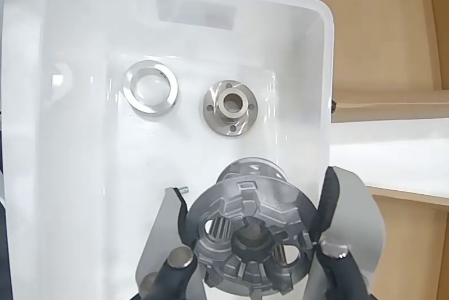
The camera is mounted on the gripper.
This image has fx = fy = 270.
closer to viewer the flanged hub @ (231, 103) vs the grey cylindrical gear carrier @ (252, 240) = grey cylindrical gear carrier
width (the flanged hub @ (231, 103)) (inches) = 2.3
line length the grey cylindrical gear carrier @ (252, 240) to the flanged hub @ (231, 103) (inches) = 7.8
